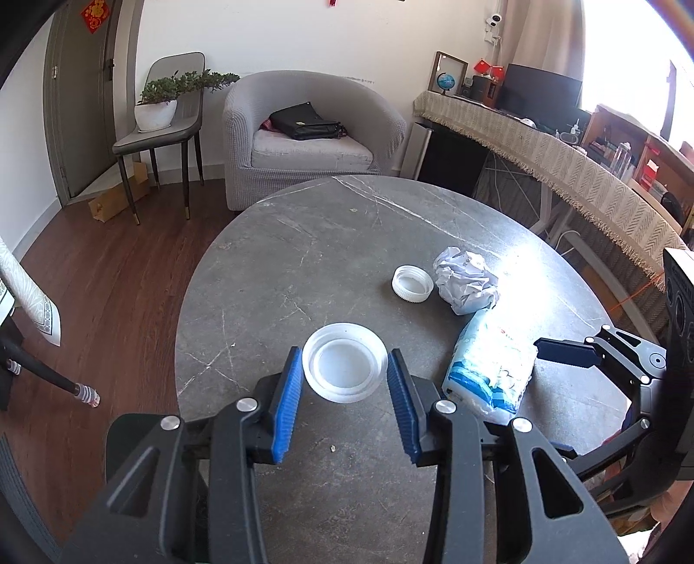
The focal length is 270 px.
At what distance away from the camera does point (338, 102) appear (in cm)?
108.9

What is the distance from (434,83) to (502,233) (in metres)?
1.521

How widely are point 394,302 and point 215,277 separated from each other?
130mm

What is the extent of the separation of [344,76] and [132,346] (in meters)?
1.598

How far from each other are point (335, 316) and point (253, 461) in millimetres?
115

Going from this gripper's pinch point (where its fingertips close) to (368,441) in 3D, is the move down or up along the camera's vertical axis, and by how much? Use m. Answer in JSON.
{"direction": "down", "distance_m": 0.042}

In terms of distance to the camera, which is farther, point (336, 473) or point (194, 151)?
point (194, 151)

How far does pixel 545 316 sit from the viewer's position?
0.207 meters

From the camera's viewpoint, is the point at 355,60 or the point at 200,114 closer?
the point at 200,114

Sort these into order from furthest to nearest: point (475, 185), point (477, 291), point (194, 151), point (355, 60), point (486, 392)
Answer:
point (475, 185)
point (194, 151)
point (355, 60)
point (477, 291)
point (486, 392)

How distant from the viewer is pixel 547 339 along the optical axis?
0.508 feet

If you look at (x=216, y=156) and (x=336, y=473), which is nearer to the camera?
(x=336, y=473)

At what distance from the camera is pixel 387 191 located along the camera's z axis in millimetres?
328

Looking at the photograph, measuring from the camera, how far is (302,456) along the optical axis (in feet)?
0.349

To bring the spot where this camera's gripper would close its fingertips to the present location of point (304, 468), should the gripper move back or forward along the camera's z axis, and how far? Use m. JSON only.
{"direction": "back", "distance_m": 0.029}

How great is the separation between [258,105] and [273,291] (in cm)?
117.6

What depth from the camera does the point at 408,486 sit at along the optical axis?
3.96 inches

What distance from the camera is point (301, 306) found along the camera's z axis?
0.171m

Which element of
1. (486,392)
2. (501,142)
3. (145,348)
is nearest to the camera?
(486,392)

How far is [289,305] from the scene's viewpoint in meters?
0.170

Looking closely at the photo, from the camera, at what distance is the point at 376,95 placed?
978 millimetres

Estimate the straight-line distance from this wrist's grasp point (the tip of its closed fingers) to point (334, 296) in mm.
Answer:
60

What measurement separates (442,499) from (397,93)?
1.761 meters

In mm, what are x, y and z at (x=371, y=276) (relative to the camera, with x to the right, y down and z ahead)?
(20, -9, 204)

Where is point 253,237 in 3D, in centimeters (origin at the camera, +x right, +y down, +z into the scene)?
(-7.7, -4.3, 21.4)

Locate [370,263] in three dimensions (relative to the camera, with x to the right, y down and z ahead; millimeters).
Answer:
(21, -19, 214)

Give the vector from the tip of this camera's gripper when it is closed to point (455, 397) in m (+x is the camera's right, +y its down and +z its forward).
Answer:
(0.062, 0.026, 0.000)
